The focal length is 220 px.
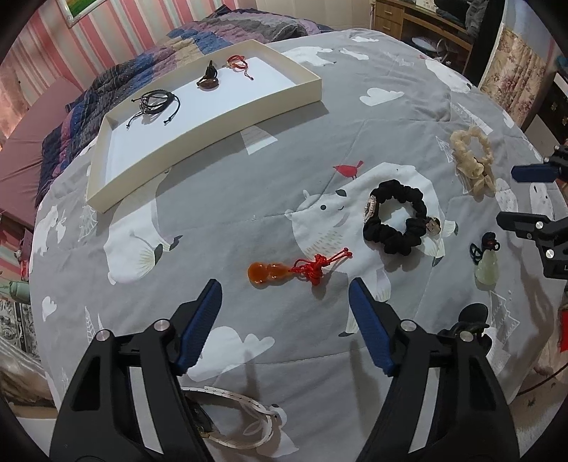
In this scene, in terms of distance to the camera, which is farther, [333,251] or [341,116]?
[341,116]

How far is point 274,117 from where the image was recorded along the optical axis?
0.789ft

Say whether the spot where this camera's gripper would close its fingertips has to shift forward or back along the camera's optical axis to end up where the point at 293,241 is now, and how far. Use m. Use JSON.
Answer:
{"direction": "forward", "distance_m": 0.046}

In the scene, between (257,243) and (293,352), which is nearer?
(293,352)

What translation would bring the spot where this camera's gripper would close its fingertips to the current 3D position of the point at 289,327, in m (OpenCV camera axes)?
(0.004, 0.039, 0.020)

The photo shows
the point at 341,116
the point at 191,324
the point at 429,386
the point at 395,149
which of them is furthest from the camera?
the point at 341,116

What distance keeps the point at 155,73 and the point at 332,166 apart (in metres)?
1.350

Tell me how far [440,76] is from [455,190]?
11.65 inches

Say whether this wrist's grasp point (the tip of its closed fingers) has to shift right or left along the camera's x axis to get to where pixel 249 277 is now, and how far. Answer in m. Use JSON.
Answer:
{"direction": "left", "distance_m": 0.027}

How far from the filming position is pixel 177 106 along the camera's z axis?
28.1 centimetres

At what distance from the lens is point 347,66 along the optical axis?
11.16 inches

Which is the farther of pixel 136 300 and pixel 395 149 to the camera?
pixel 395 149

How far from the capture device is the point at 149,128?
27.2 centimetres

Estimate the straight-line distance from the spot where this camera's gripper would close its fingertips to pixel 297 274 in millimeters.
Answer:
36

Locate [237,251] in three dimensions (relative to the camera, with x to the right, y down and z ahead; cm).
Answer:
(-3.9, 2.0, 17.9)

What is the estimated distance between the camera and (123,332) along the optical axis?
156 millimetres

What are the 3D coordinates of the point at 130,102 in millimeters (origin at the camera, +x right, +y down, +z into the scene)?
(-289, -233, 287)

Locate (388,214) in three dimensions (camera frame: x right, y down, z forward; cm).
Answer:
(9.2, -1.1, 17.7)

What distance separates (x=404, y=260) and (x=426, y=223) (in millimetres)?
39

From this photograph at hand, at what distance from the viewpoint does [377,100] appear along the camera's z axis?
242mm

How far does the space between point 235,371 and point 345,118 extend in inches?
10.92

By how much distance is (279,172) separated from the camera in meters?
0.206

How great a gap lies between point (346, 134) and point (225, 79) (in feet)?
0.772

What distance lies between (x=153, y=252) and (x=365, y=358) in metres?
0.209

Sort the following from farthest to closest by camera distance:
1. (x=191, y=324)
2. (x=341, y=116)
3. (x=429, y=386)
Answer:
(x=341, y=116) → (x=429, y=386) → (x=191, y=324)

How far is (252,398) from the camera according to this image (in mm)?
130

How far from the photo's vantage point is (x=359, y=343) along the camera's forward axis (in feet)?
0.459
